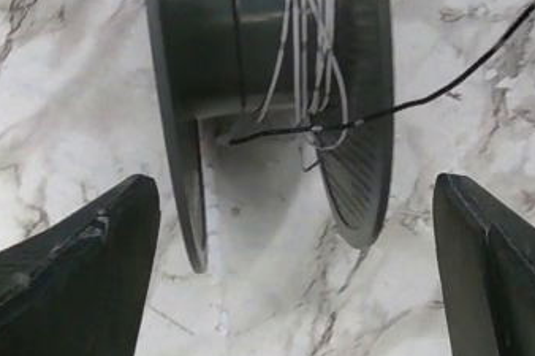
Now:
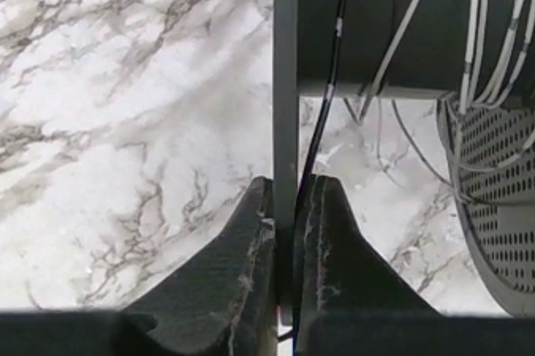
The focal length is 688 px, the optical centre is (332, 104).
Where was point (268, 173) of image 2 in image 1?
[165, 169]
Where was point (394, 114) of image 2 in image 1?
hidden
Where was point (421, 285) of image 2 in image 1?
[360, 256]
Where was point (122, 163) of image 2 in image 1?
out of view
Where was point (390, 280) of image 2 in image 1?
on the gripper
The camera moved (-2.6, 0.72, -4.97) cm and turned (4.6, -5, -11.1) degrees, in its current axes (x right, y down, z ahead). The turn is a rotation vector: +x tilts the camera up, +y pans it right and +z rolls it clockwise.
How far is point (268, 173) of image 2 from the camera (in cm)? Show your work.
Same point in image 1: (165, 169)
Lens distortion: small
Corrected for the turn = (165, 169) rotated by (-4.6, 5, 11.1) degrees = (211, 196)
Parallax in x = 211 - 268 = -57 px
Pixels from centre = 211 - 332 = -121 px
Depth = (focal length * move right - pixels from centre * move ahead) / parallax = (688 * (-2.6) - (-121) * (-4.97)) / (-57) = (-1788.8 - 601.37) / (-57) = -2390.17 / (-57) = 41.9 cm
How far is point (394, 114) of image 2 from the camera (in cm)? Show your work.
Same point in image 1: hidden, so can't triangulate
Estimated depth ~ 43.3 cm
